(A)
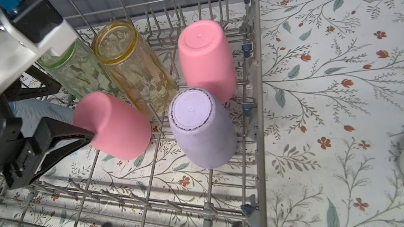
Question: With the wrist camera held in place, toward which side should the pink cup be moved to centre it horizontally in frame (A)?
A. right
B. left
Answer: A.

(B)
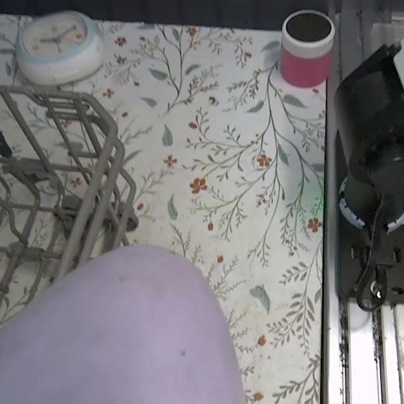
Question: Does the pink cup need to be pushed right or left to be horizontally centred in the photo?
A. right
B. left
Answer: B.

